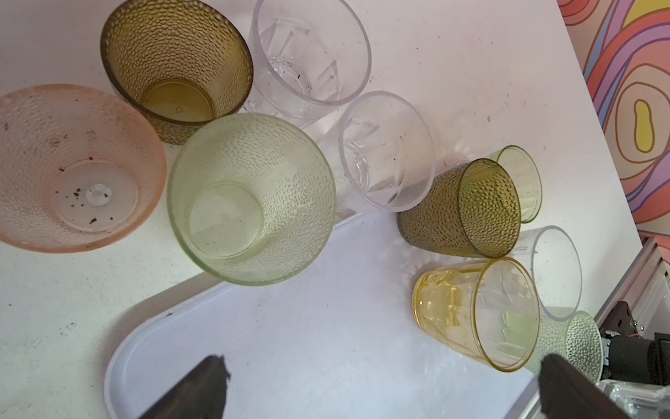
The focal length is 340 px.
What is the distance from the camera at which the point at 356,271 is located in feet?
1.024

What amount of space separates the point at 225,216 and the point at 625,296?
0.628 metres

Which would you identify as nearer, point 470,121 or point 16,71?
point 16,71

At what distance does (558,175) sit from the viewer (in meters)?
0.479

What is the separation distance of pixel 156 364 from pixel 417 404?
222 millimetres

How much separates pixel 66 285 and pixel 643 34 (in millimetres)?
816

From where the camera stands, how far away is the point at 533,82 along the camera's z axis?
480 mm

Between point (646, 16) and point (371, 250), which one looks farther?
point (646, 16)

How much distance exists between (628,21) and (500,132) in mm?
373

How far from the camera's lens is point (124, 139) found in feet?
0.697

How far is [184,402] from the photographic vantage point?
8.5 centimetres

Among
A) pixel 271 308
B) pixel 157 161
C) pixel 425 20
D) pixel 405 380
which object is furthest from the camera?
pixel 425 20

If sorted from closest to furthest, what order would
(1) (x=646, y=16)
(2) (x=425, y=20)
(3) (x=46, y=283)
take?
(3) (x=46, y=283), (2) (x=425, y=20), (1) (x=646, y=16)

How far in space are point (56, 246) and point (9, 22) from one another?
0.529ft

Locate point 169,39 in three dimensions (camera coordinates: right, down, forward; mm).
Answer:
(-102, -101, 224)

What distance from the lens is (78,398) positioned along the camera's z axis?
0.229 m

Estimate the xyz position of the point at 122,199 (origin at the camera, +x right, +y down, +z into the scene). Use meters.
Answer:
(-0.136, -0.007, 0.245)

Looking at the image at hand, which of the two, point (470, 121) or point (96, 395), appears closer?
point (96, 395)

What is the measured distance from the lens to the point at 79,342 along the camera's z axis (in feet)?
0.760

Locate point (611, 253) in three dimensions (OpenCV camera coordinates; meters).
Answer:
(0.473, 0.071, 0.519)

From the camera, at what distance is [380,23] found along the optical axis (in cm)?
36.2

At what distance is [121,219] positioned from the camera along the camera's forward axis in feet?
0.794

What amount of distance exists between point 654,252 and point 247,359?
29.55 inches
